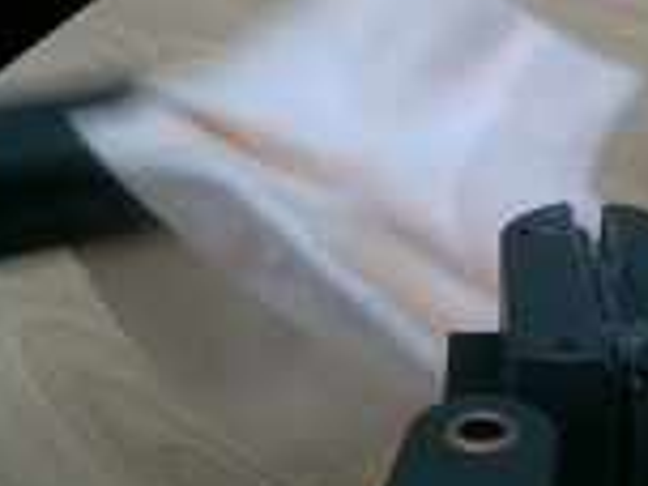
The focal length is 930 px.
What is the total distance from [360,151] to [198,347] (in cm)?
5.8

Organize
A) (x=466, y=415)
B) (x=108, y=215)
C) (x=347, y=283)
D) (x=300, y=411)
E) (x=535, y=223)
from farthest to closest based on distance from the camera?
(x=300, y=411) > (x=108, y=215) > (x=347, y=283) > (x=535, y=223) > (x=466, y=415)

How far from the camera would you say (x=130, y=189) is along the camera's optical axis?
0.173 m

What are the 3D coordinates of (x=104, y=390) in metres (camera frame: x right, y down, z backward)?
(-0.061, 0.043, -0.287)

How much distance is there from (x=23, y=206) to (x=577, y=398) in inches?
4.87

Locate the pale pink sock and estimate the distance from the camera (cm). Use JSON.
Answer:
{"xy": [398, 172], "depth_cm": 16.8}

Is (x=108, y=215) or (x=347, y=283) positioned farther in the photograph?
(x=108, y=215)

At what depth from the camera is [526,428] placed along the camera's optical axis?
0.069m

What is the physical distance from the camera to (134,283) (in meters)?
0.193

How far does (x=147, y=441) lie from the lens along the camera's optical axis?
0.265m

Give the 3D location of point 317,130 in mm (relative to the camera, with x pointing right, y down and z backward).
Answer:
(0, -21, -173)

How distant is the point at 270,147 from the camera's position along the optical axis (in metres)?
0.173

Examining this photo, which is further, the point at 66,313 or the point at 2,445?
the point at 66,313

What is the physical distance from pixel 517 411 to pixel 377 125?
11.0 centimetres

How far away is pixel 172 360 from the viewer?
0.674ft

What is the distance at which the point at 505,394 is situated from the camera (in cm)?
7.9

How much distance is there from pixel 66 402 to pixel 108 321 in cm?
2.9

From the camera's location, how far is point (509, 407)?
72 millimetres
